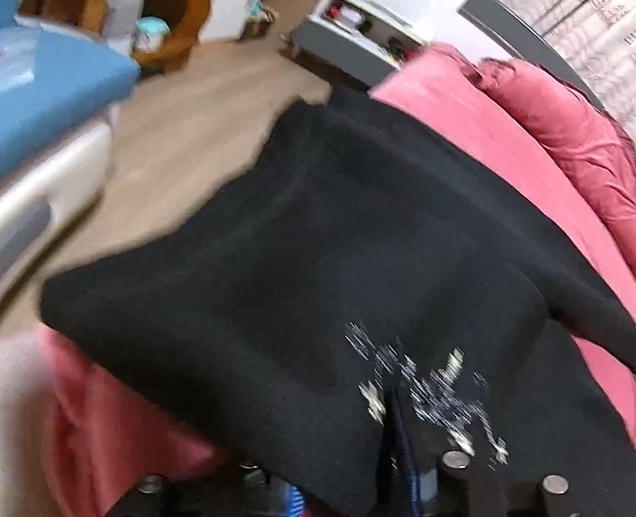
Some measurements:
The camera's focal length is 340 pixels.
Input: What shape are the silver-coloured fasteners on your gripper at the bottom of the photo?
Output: They look round.
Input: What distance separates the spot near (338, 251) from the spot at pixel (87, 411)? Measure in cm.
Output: Just about 12.6 centimetres.
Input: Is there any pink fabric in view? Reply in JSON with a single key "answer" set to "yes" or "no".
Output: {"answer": "yes"}
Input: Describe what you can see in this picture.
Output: A black garment with a pale, glittery decoration lies on pink bedding in front of your gripper, with a wooden-looking floor and some furniture in the background.
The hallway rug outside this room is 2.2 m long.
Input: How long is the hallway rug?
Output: The hallway rug is 2.2 m long.
